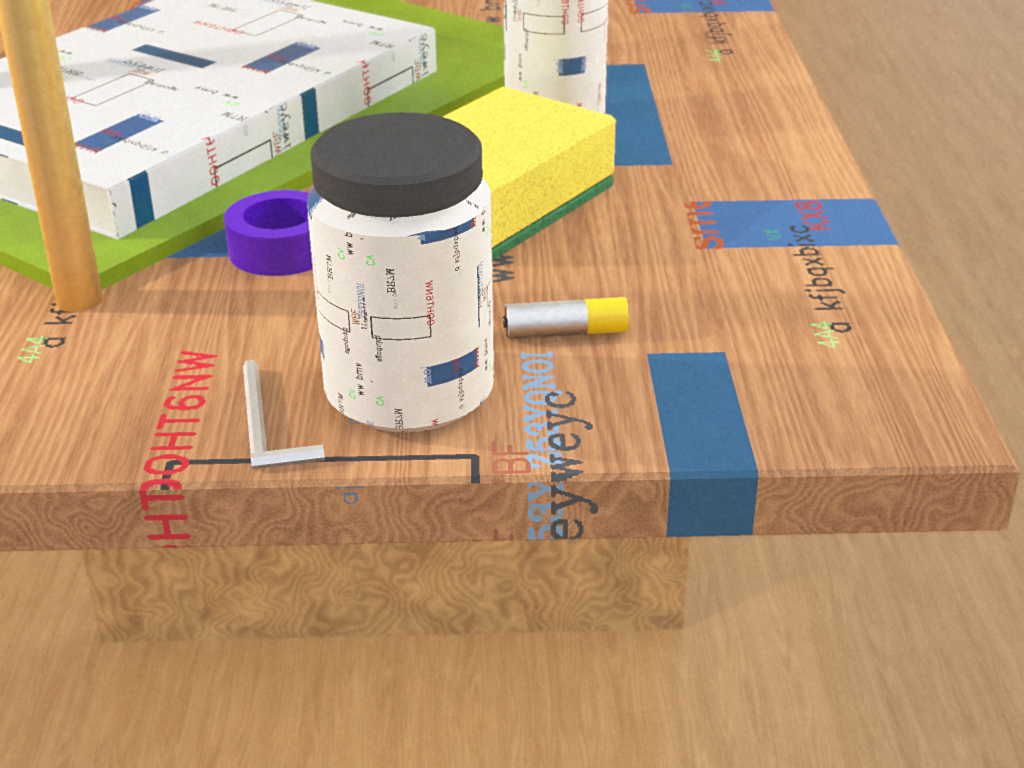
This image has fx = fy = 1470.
What distance is the jar at (402,269) from the camera at?
1: 190 mm 2: 116 mm 3: 505 mm 4: 309 mm
3

What distance is the book at (207,96) from the camera at?
1: 374 mm 2: 743 mm 3: 188 mm
2

What distance is the hex key at (258,429) from the camera at?
1: 542 mm 2: 4176 mm 3: 1071 mm 4: 2115 mm
1

What distance is point (563,104) from the camera at?
1: 1562 mm 2: 721 mm 3: 3386 mm 4: 7340 mm
2

What distance is point (64,246) from the camera at?
1: 336 mm 2: 610 mm
2

